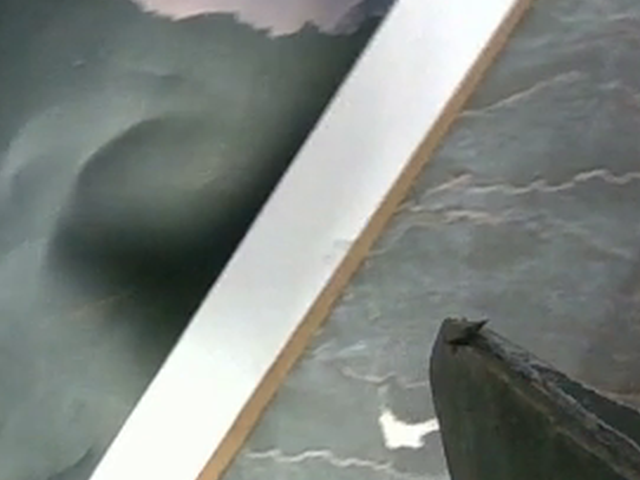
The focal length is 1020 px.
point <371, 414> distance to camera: 18 cm
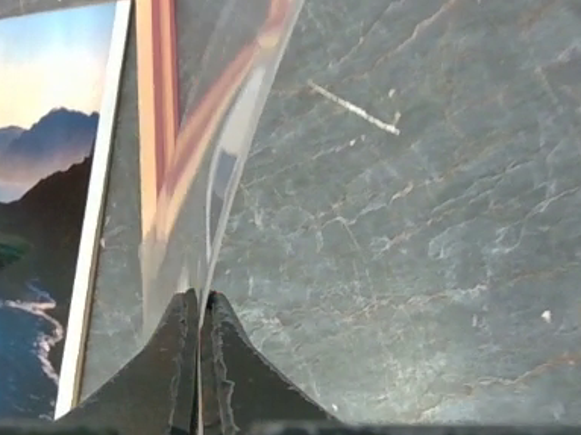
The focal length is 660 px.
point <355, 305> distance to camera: 37 cm
